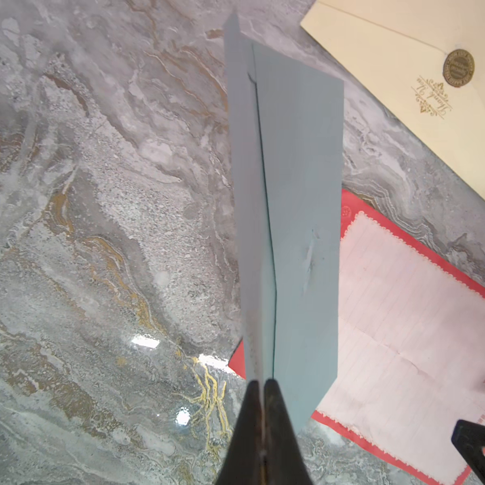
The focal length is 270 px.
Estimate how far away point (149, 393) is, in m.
0.231
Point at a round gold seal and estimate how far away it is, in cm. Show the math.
Pixel: (458, 64)
Edge pixels: (444, 61), (472, 75)
Span in the image = √((472 - 444)² + (75 - 61)²) = 31 px
Physical span ≈ 2.4 cm
Depth = focal length · physical span / span in the image = 270 · 2.4 / 31 = 20.9 cm
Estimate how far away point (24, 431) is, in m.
0.229
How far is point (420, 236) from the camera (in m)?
0.226
